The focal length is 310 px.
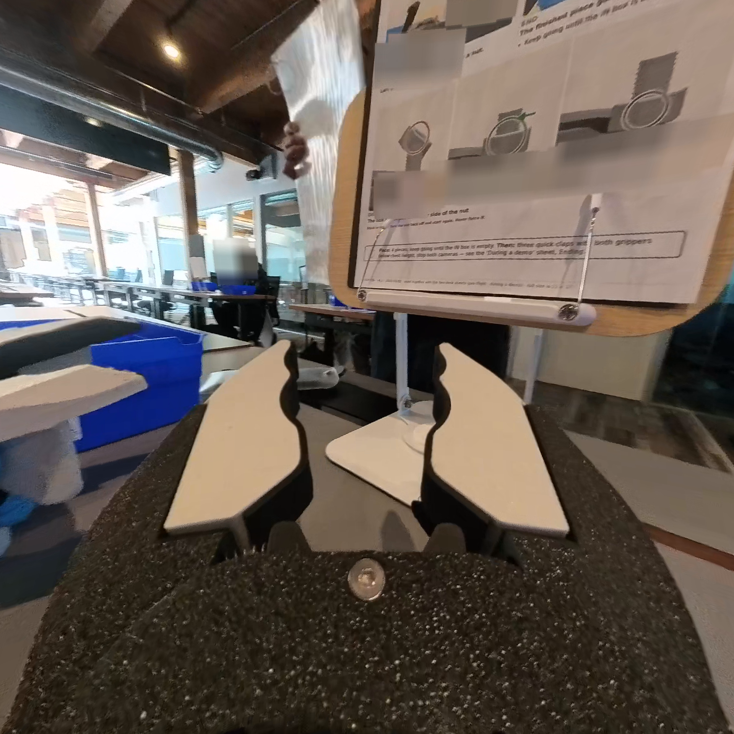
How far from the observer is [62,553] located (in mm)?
187

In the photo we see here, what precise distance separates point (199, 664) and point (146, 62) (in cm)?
584.2

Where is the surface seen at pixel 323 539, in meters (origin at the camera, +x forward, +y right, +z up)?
(0.209, -0.029, -0.117)

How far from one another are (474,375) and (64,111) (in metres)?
5.970

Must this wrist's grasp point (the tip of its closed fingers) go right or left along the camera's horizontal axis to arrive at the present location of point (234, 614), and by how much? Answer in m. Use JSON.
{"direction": "left", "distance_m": 0.019}

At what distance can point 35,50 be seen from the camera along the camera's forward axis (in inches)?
122.20

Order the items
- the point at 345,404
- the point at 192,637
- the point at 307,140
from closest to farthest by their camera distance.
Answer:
the point at 192,637, the point at 345,404, the point at 307,140

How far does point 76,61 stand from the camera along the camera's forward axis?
334.1cm

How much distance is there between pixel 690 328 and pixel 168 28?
592.2 cm

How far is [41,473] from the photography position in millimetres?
134

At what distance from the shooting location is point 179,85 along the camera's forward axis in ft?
13.508

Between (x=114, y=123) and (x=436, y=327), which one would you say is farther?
(x=114, y=123)

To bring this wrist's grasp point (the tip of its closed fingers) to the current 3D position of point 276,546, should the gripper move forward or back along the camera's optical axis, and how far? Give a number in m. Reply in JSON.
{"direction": "back", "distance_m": 0.087}

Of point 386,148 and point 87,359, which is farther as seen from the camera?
point 386,148

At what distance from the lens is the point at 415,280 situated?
311 mm

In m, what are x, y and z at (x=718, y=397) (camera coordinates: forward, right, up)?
(2.705, 3.091, -0.270)

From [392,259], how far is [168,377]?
0.900 ft

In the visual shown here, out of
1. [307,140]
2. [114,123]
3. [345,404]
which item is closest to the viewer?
[345,404]

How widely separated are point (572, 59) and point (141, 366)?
446 mm

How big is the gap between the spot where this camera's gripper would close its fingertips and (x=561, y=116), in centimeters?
24.4

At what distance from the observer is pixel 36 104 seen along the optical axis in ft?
11.498

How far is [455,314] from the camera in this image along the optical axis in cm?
28.6

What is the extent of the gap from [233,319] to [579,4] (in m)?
3.779

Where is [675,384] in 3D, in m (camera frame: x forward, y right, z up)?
(2.907, 2.910, -0.164)

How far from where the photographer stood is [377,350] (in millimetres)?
739

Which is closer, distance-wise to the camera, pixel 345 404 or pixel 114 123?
pixel 345 404

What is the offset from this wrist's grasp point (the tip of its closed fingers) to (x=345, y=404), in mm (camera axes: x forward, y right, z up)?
(302, -31, -64)
